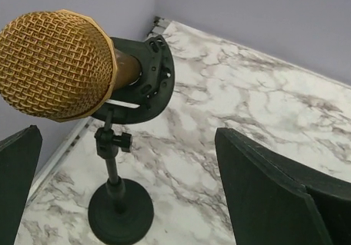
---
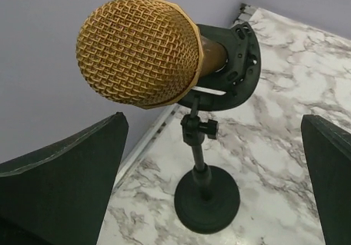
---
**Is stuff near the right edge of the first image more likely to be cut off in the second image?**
yes

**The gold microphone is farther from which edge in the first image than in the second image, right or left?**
right

